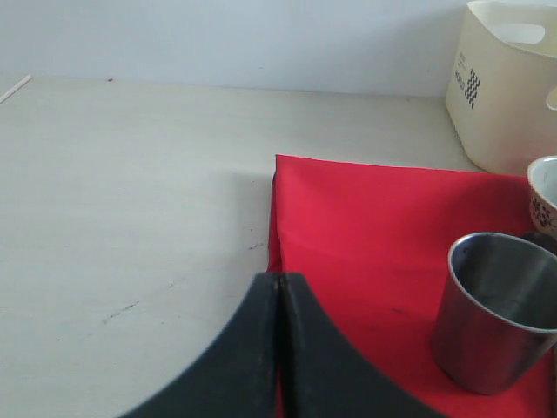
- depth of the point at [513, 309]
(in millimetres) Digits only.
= 297
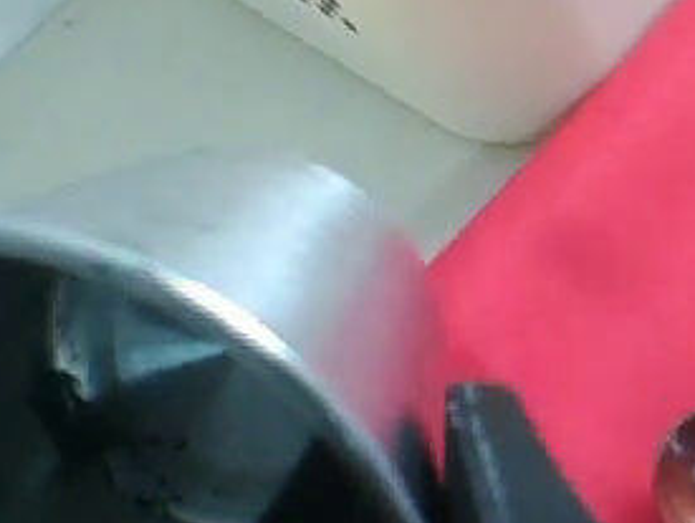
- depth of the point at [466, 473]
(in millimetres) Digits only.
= 98
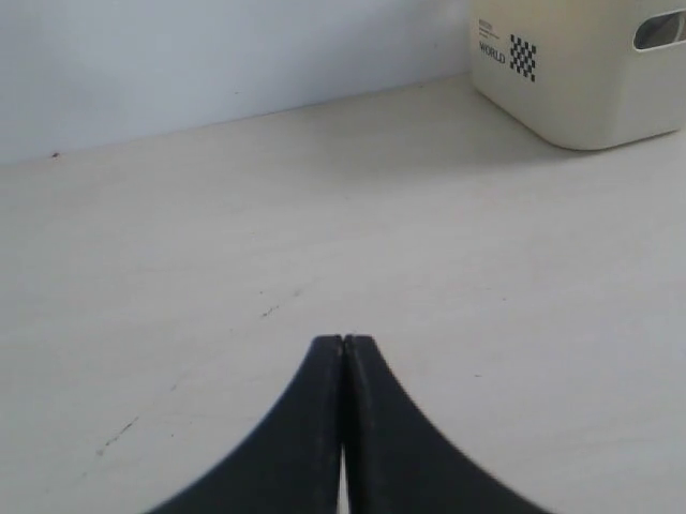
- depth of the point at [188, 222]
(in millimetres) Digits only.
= 492
